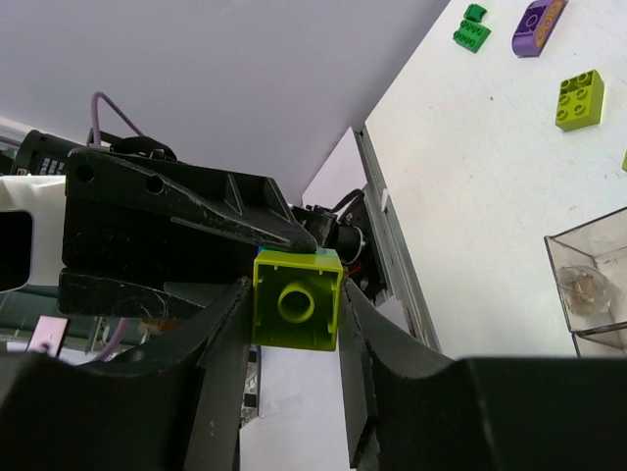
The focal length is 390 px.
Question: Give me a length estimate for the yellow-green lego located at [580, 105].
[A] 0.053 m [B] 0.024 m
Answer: [A] 0.053 m

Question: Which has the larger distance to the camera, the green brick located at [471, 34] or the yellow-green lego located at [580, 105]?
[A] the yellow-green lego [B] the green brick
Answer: [B] the green brick

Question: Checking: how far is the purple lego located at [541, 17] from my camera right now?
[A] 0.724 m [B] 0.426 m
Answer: [B] 0.426 m

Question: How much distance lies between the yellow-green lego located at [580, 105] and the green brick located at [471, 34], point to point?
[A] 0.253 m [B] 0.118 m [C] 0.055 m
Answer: [A] 0.253 m

